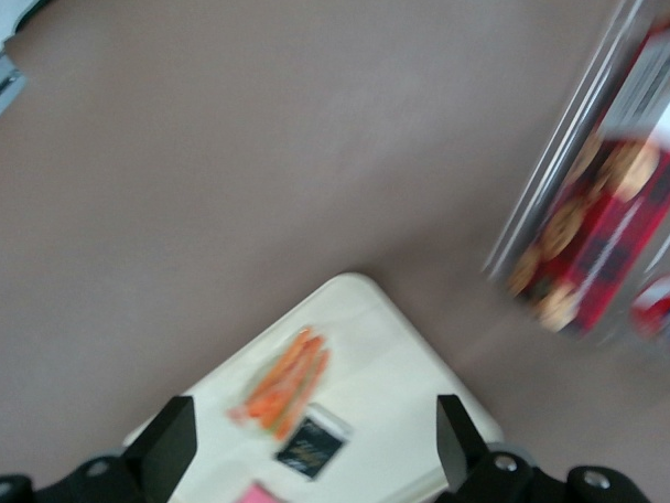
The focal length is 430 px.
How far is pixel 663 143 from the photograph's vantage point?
27.1 cm

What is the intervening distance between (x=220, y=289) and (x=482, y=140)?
0.30 m

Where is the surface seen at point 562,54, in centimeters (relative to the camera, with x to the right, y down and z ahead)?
(20.0, -17.3, 36.5)

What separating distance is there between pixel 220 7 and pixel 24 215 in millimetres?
308

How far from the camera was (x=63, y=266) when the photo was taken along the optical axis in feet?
1.56

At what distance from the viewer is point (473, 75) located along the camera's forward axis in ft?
1.24

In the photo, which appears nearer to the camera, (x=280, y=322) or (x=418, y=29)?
(x=418, y=29)

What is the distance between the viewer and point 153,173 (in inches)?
17.26

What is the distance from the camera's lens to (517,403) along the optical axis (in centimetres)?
44.6

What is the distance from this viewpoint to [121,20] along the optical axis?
0.41m

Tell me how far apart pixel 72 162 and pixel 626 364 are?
608 millimetres

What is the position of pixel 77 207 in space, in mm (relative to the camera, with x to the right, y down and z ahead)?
(-275, -46, 458)

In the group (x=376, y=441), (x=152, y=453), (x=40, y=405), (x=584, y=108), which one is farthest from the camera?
(x=40, y=405)

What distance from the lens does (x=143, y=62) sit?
413mm

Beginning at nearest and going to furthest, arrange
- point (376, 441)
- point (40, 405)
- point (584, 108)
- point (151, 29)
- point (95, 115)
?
point (584, 108) < point (151, 29) < point (95, 115) < point (376, 441) < point (40, 405)

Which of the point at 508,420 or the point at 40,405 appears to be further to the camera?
the point at 40,405

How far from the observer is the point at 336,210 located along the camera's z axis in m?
0.42

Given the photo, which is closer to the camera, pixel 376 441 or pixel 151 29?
pixel 151 29

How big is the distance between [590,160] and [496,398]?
260mm

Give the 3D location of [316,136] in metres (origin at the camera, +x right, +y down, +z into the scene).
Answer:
(-0.017, -0.111, 0.409)

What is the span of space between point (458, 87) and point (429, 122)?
0.131ft

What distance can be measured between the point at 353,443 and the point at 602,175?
0.37m

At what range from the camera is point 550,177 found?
15.32 inches
